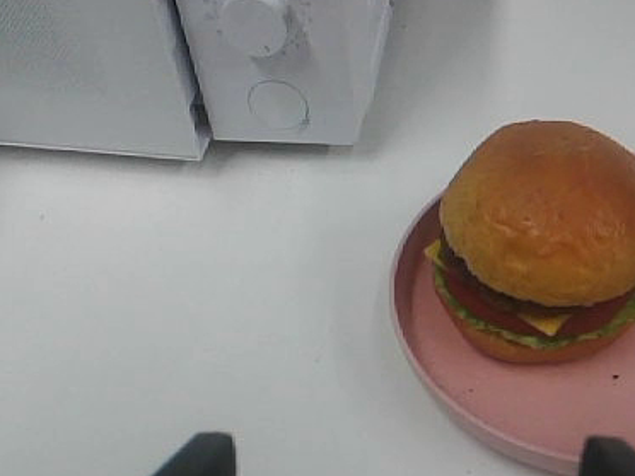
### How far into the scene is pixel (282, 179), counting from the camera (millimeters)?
523 millimeters.

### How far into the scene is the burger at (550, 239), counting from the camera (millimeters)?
349 millimeters.

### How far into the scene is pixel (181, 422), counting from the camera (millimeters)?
411 millimeters.

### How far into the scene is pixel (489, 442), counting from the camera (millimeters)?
364 millimeters.

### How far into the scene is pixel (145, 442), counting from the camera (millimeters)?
405 millimeters.

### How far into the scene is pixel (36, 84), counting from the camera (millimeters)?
517 millimeters.

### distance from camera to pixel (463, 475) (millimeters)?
368 millimeters.

